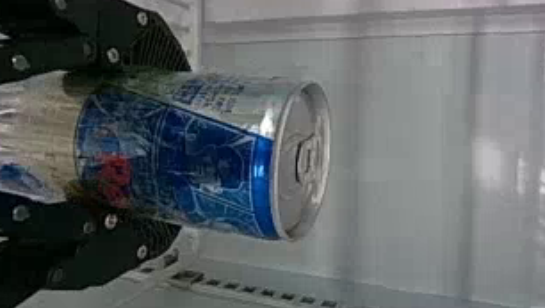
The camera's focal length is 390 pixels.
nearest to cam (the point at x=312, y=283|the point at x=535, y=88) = the point at x=535, y=88
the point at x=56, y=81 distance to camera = 0.142 m
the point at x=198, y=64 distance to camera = 0.294 m
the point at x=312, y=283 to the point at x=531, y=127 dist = 0.178 m
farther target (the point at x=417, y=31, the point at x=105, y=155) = the point at x=417, y=31
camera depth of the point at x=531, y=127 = 0.220 m
